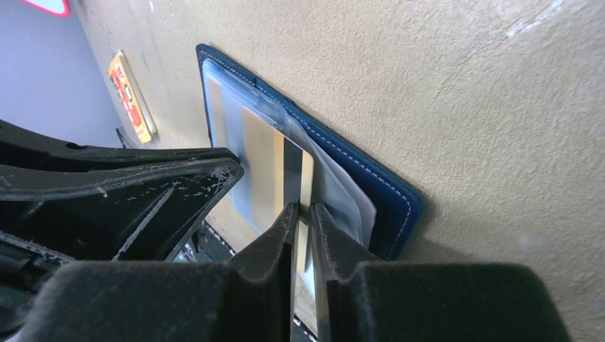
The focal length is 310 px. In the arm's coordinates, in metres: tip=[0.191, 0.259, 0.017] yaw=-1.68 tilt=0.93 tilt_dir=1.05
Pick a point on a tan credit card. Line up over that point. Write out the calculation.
Tan credit card: at (280, 163)
Where the gripper would land: (304, 207)
Error right in the image: about -0.016 m
Error up in the image: about 0.018 m
Image right, in the arm's axes = (cos(yaw), sin(yaw)) = (cos(-1.68), sin(-1.68)) = (-0.109, -0.994)
Image up, in the arm's axes = (-sin(yaw), cos(yaw)) = (0.994, -0.109)
Move = error right * image right + error up * image up = -0.016 * (-0.109, -0.994) + 0.018 * (0.994, -0.109) = (0.020, 0.014) m
Goal = tip + move = (0.191, 0.259) + (0.020, 0.014) = (0.211, 0.273) m
Distance to move = sqrt(0.020^2 + 0.014^2) = 0.024 m
Already lined up (within 0.02 m)? 0.024 >= 0.02, so no
